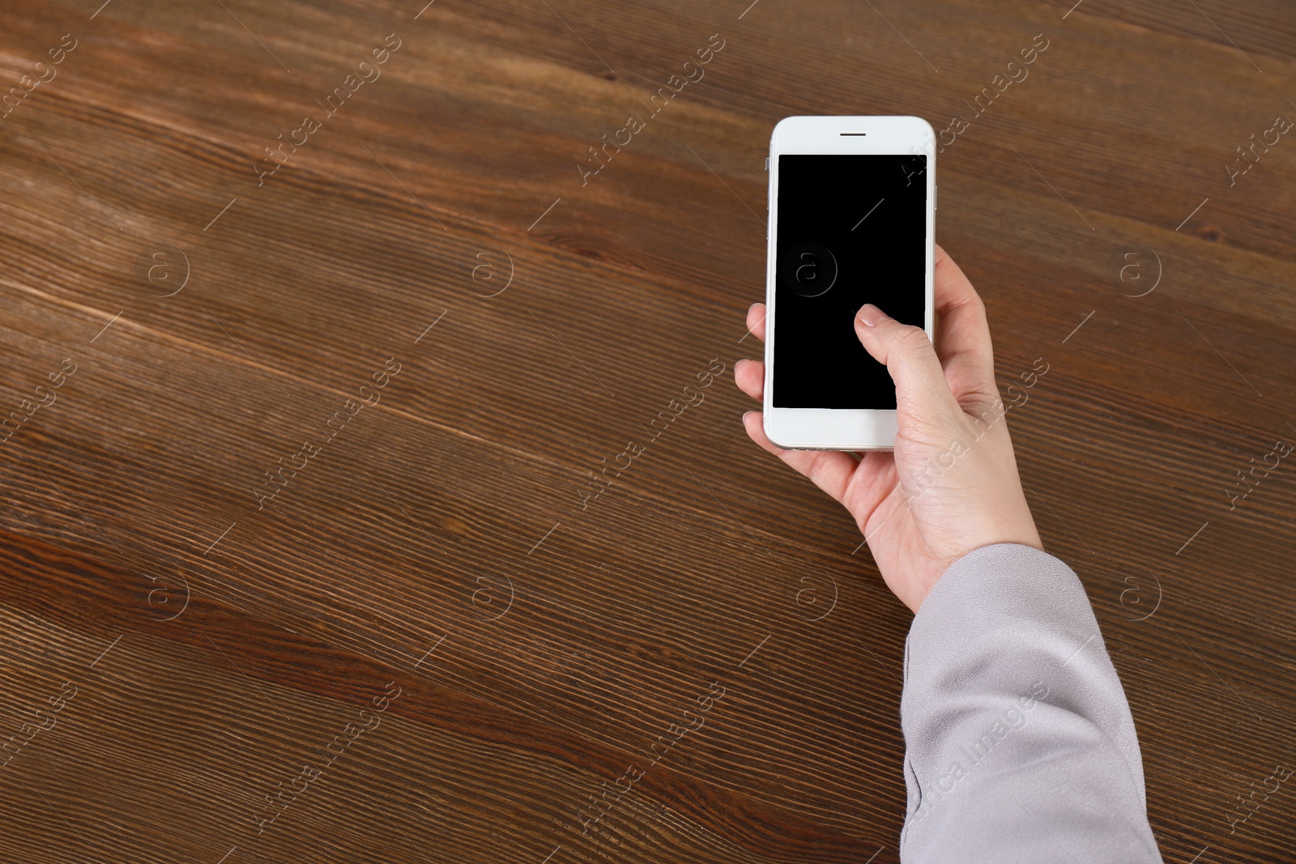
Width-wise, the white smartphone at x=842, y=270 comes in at 0.067 m.
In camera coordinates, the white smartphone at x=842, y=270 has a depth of 0.376 m.
